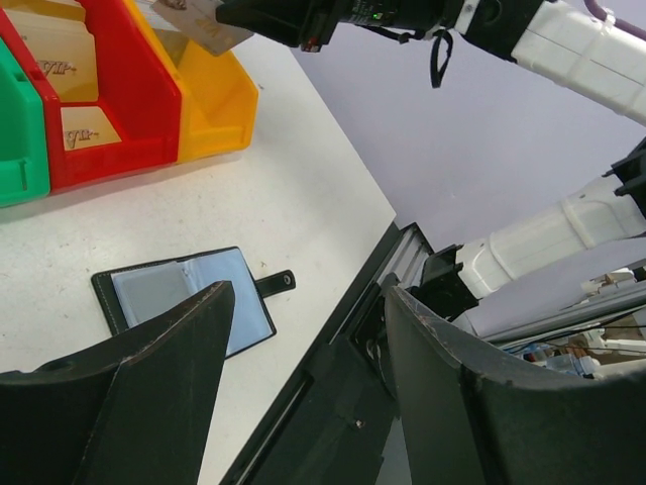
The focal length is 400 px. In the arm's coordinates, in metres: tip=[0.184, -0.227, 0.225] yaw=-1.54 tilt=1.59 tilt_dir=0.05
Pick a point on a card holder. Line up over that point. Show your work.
Card holder: pixel (187, 273)
Going straight down, the gripper lands at: (79, 411)
Gap right in the picture ~ 0.041 m
Gap up in the picture ~ 0.131 m
Picture right, in the arm's axes = (cos(yaw), sin(yaw)) = (cos(-1.54), sin(-1.54)) = (0.031, -1.000)
Picture up, in the arm's axes = (-sin(yaw), cos(yaw)) = (1.000, 0.031)
Move = gap right * picture right + gap up * picture up = 0.041 * (0.031, -1.000) + 0.131 * (1.000, 0.031) = (0.132, -0.037) m
Target = tip + move = (0.184, -0.227) + (0.132, -0.037) = (0.316, -0.264) m
Distance to move = sqrt(0.132**2 + (-0.037)**2) = 0.137 m
Lined up before the move (within 0.02 m)? 0.137 >= 0.02, so no
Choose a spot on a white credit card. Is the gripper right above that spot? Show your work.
White credit card: pixel (180, 17)
Going straight down, the gripper lands at: (79, 411)
Gap right in the picture ~ -0.078 m (as if seen from straight overhead; perspective puts the point's pixel right of the landing spot)
Gap up in the picture ~ 0.306 m
Picture right, in the arm's axes = (cos(yaw), sin(yaw)) = (cos(-1.54), sin(-1.54)) = (0.031, -1.000)
Picture up, in the arm's axes = (-sin(yaw), cos(yaw)) = (1.000, 0.031)
Move = gap right * picture right + gap up * picture up = -0.078 * (0.031, -1.000) + 0.306 * (1.000, 0.031) = (0.304, 0.087) m
Target = tip + move = (0.184, -0.227) + (0.304, 0.087) = (0.488, -0.140) m
Distance to move = sqrt(0.304**2 + 0.087**2) = 0.316 m
Lined up (within 0.02 m)? 0.316 >= 0.02, so no
